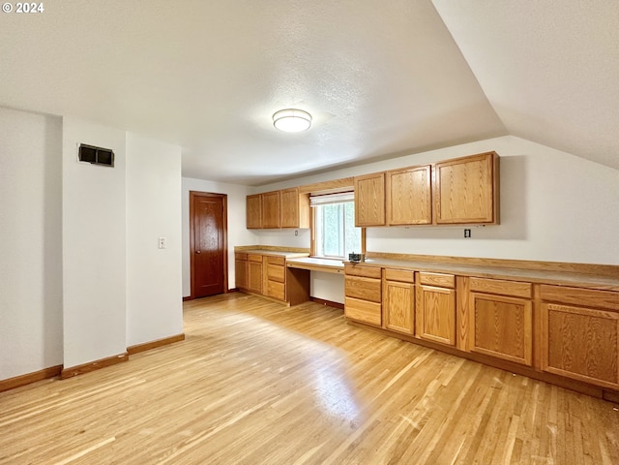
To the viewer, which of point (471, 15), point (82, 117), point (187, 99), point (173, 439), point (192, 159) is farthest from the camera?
point (192, 159)

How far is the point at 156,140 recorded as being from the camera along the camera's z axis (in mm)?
3088

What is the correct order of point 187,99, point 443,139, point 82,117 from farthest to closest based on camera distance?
point 443,139 > point 82,117 > point 187,99

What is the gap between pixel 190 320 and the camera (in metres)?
4.02

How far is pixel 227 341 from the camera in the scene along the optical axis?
127 inches

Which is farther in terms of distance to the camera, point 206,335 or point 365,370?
point 206,335

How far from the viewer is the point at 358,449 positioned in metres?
1.60

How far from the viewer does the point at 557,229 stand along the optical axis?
2.64 m

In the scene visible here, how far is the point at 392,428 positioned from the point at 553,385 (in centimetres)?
163

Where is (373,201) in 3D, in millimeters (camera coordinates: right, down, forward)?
(881, -431, 3650)

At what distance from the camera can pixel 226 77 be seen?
71.3 inches

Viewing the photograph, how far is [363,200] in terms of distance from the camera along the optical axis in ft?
12.4

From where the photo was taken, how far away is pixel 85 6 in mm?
1226

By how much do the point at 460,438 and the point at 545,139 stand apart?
103 inches

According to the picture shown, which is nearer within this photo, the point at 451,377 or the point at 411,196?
the point at 451,377

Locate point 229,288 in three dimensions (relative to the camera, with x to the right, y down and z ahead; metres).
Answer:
(-1.72, 1.20, 5.76)

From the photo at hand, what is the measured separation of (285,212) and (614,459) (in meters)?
4.48

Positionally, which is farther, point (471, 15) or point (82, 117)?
point (82, 117)

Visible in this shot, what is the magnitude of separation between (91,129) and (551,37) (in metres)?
3.50

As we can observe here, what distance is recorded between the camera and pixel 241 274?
5699mm

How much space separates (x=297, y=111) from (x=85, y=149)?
2103 mm

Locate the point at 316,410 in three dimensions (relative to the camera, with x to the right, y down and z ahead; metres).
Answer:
(0.05, 1.31, 1.96)

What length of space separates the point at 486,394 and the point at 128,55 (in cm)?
348
